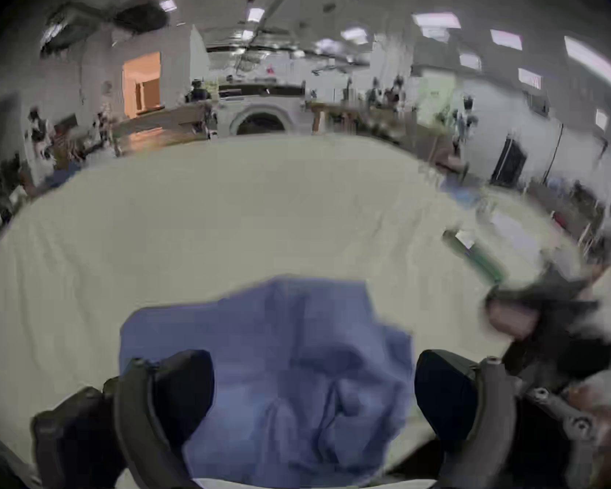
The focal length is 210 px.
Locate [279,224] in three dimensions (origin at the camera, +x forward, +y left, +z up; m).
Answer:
(0.309, 0.039, 0.030)

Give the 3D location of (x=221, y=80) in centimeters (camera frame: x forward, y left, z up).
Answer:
(96.7, 52.3, 101.9)

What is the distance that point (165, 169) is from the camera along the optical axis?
43.8cm

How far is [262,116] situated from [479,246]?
1405 mm

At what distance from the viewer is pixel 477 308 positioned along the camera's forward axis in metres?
0.231

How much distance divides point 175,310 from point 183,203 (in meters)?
0.217

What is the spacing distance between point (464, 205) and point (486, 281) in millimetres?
367

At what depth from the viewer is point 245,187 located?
38.4cm

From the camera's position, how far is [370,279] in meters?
0.250

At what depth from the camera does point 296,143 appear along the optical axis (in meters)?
0.696

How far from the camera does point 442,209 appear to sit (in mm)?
462

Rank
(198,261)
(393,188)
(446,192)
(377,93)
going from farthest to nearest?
(377,93) > (446,192) > (393,188) > (198,261)

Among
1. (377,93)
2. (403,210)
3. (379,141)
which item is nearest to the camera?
(403,210)

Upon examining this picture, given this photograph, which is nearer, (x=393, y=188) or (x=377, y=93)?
(x=393, y=188)

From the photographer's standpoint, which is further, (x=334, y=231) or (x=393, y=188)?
(x=393, y=188)

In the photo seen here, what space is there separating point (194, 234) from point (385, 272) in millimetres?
267

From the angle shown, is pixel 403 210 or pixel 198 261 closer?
pixel 198 261

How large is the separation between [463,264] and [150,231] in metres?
0.521

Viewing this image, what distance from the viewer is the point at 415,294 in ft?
0.788

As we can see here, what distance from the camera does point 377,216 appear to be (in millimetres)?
369

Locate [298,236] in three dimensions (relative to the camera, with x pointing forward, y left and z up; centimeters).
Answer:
(29.4, 1.0, 1.2)

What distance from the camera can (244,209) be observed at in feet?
1.072

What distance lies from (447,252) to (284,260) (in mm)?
289
